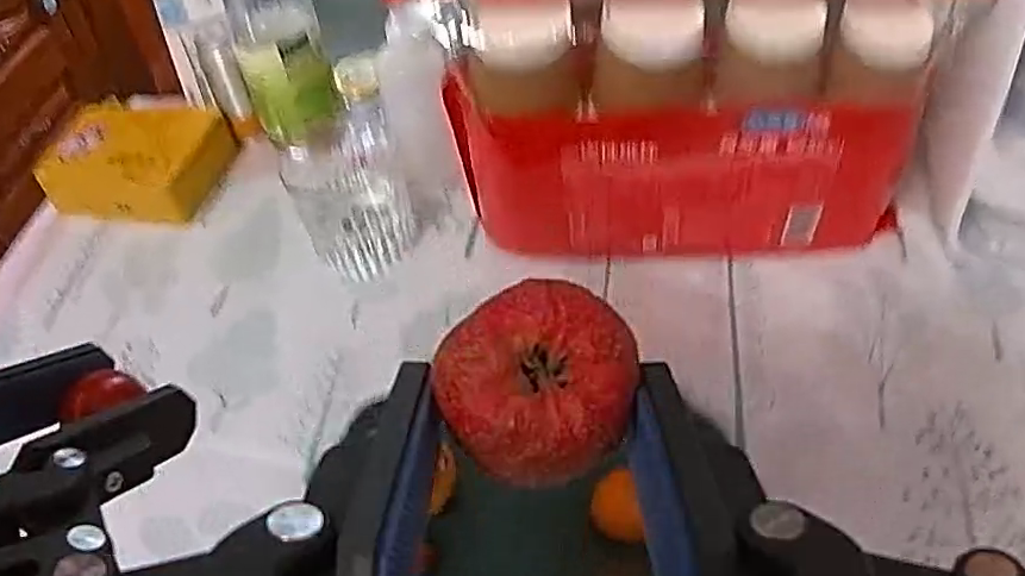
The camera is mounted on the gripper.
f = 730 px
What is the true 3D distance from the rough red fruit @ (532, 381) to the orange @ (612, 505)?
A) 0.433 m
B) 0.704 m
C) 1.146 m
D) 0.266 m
D) 0.266 m
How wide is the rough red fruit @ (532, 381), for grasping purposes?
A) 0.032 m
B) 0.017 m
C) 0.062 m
A) 0.032 m
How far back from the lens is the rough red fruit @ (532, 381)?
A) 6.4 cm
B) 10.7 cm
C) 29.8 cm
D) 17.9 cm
B) 10.7 cm
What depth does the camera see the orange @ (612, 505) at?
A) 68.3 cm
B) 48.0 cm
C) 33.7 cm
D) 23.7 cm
C) 33.7 cm
